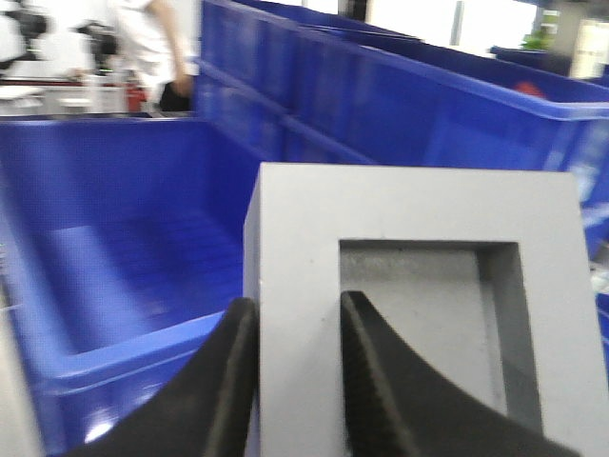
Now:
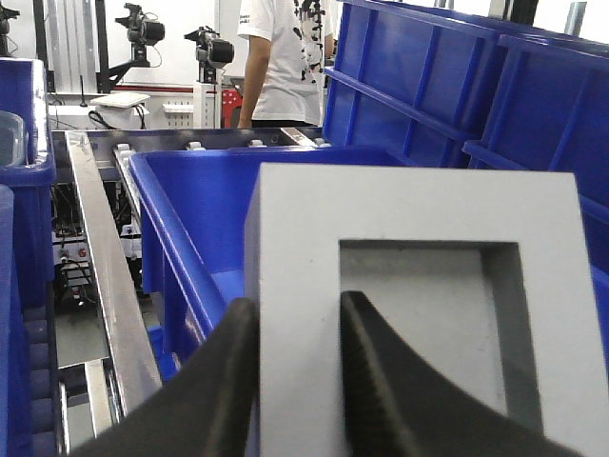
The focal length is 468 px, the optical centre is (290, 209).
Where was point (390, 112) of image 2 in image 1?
[243, 96]
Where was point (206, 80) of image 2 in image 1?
[100, 73]
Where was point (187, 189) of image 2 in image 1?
[27, 156]
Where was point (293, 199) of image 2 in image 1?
moved
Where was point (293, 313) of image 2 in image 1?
moved
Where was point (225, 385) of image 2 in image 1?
on the gripper
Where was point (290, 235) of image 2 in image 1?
moved
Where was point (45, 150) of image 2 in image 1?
out of view
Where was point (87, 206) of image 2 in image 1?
out of view
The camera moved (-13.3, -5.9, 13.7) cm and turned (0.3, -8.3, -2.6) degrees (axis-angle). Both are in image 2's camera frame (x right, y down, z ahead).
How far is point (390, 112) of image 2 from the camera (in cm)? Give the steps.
Match in image 1: (243, 96)
Lens distortion: small
With the camera's turn undone = (243, 96) rotated by (-0.3, 8.3, 2.6) degrees = (316, 98)
Disparity in x = 316 - 390 = -74 px
Pixels from centre = 316 - 290 = 26 px
Depth = (focal length · move right - pixels from centre · move ahead) / disparity = (468 · (-13.3) - 26 · 13.7) / (-74) = (-6224.4 - 356.2) / (-74) = -6580.6 / (-74) = 88.9 cm
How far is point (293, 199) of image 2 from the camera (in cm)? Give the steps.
Match in image 1: it moved, so can't triangulate
Depth ≈ 11.1 cm
